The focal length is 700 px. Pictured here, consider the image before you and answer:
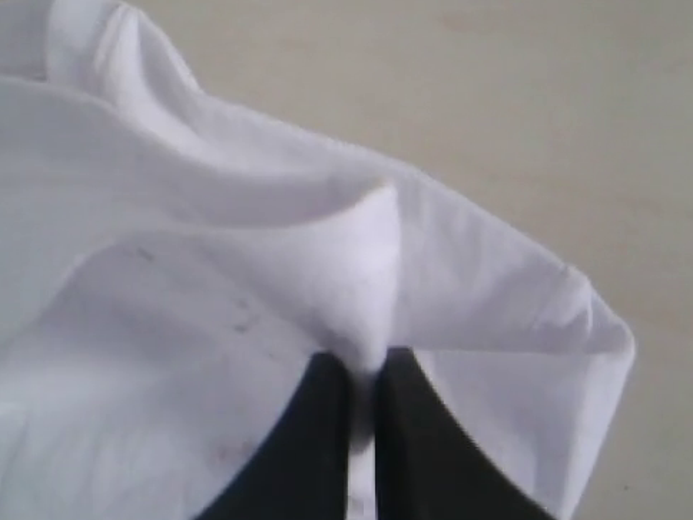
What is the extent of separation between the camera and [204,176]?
189 millimetres

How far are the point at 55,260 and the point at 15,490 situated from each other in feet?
0.195

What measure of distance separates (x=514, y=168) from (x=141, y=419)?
120 mm

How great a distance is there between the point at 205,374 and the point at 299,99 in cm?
8.4

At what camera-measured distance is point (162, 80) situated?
0.201m

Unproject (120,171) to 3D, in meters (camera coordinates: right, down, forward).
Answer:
(-0.062, -0.024, 0.194)

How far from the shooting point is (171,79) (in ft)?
0.660

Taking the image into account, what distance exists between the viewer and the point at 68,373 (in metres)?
0.188

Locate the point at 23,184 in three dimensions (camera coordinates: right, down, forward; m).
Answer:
(-0.090, -0.021, 0.200)

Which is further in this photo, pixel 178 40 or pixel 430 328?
pixel 178 40

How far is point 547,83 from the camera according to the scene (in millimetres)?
198

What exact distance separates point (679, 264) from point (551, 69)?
0.210ft

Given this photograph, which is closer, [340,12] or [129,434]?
[129,434]

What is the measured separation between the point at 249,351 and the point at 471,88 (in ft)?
0.319

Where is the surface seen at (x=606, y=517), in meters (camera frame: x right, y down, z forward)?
(0.064, 0.063, 0.178)

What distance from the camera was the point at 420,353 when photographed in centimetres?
18.6

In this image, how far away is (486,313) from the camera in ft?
0.599

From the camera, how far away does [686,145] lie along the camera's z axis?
19.1cm

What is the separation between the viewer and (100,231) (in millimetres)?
190
